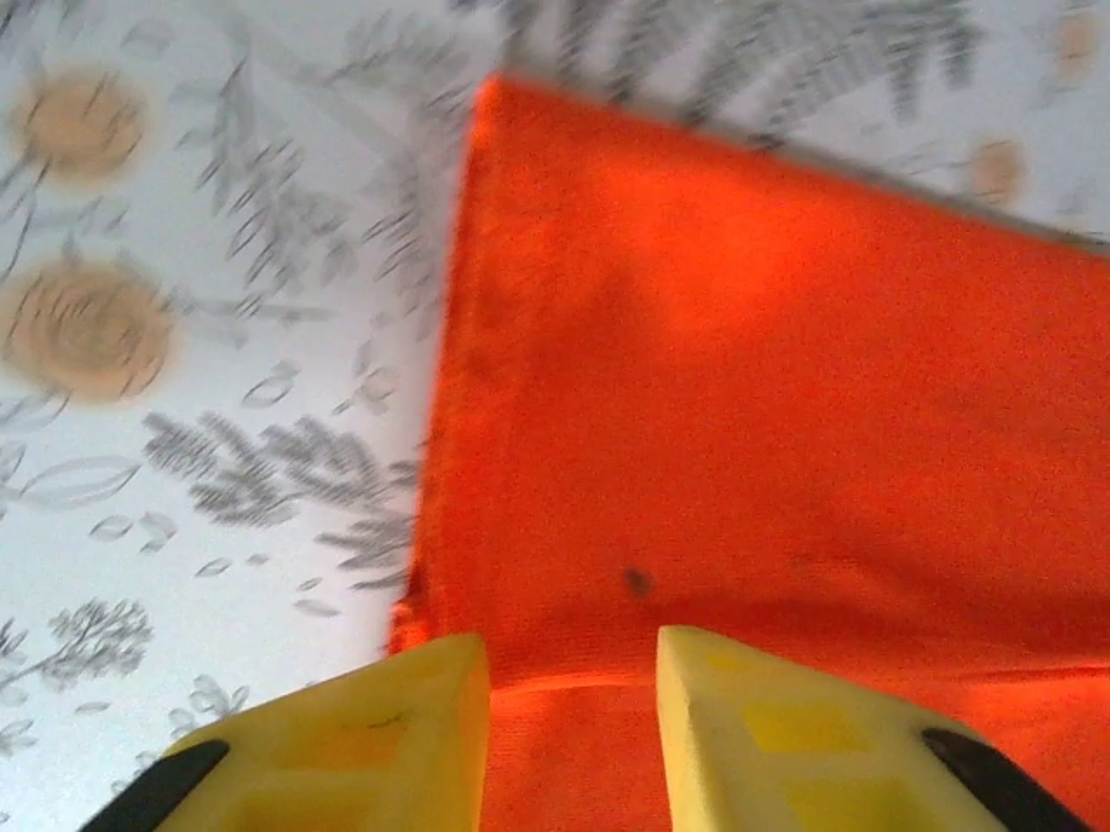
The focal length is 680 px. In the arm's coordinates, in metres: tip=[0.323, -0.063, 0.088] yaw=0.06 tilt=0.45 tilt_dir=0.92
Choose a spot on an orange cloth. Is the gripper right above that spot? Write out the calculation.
Orange cloth: at (769, 403)
Where the gripper would land: (490, 539)
Gap right in the picture ≈ 0.071 m
Gap up in the picture ≈ 0.029 m
Picture right, in the arm's axes = (cos(yaw), sin(yaw)) = (cos(0.06), sin(0.06)) = (0.998, 0.060)
Picture up, in the arm's axes = (-sin(yaw), cos(yaw)) = (-0.060, 0.998)
Move = gap right × picture right + gap up × picture up = 0.071 × (0.998, 0.060) + 0.029 × (-0.060, 0.998) = (0.069, 0.033) m
Target = tip + move = (0.323, -0.063) + (0.069, 0.033) = (0.392, -0.030) m
Distance to move = √(0.069² + 0.033²) = 0.076 m
Lined up (within 0.02 m)? 0.076 ≥ 0.02, so no
